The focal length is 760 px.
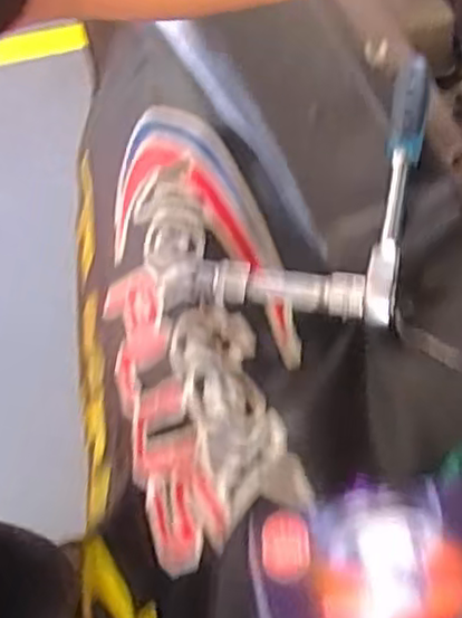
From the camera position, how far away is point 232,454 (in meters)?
0.364

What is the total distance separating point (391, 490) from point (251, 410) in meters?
0.082

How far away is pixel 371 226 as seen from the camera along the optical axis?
17.11 inches

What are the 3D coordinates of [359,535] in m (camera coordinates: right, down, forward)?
(0.053, 0.091, 0.315)

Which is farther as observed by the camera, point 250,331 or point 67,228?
point 67,228

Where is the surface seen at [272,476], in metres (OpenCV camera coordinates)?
(0.020, 0.074, 0.350)

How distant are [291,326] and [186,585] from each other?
13.5 cm

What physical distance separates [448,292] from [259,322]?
0.104 meters

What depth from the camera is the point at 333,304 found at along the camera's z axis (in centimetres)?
39.2

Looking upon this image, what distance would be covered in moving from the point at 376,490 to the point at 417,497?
18 millimetres

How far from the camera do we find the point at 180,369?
39.2 cm

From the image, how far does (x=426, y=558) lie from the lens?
0.306 m

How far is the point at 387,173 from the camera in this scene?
44.3 centimetres

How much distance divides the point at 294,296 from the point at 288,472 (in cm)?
9.5

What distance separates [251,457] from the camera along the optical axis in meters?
0.359

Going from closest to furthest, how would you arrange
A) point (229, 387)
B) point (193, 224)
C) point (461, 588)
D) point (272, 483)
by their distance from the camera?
point (461, 588) → point (272, 483) → point (229, 387) → point (193, 224)

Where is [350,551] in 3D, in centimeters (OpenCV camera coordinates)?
(4.9, 9.6, 31.2)

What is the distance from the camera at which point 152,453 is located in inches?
15.58

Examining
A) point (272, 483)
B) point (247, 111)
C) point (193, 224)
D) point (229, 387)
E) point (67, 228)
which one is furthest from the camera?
point (67, 228)

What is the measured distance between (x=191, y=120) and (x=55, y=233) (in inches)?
18.84

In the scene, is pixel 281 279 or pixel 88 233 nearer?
pixel 281 279

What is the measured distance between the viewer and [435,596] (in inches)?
11.63

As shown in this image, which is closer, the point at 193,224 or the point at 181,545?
the point at 181,545
